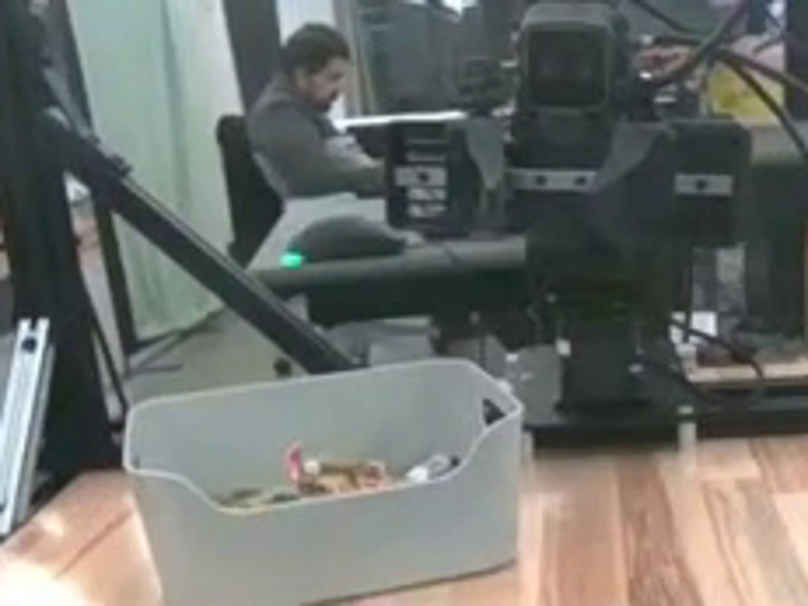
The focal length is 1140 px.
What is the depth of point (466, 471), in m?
0.56
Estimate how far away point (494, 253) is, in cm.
115.1
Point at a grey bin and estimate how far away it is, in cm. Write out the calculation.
Pixel: (372, 541)
Opposite edges: (141, 516), (518, 461)
Span in pixels = sqrt((518 - 141)^2 + (516 - 461)^2) = 381 px
Physical span: about 18.1 cm
Depth = focal length * physical span / span in pixels = 1140 * 18.1 / 381 = 54.2 cm
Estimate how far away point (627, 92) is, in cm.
58.7
